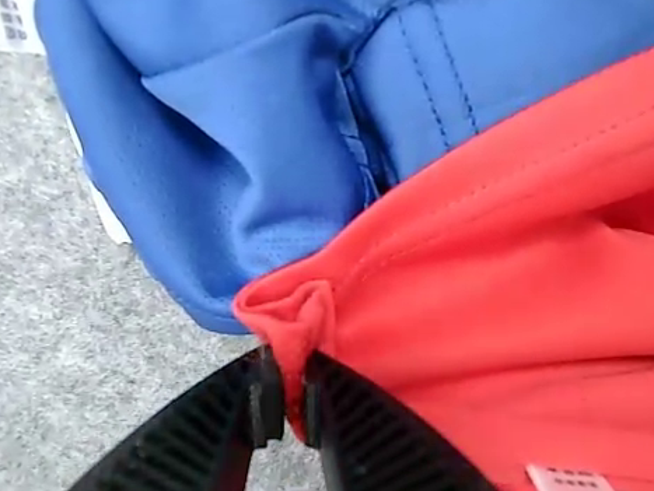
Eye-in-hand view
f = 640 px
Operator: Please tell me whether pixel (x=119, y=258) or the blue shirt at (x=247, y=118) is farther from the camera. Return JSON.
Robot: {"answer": "pixel (x=119, y=258)"}
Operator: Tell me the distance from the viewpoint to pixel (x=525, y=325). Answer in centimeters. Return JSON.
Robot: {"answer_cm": 14.4}
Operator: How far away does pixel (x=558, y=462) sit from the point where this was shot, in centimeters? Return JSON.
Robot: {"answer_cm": 15.9}
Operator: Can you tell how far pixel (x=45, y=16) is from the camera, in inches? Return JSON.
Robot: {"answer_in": 4.4}
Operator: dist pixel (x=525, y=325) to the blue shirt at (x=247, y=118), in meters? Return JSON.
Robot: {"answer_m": 0.079}
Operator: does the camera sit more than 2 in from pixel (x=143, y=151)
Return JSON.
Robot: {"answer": true}
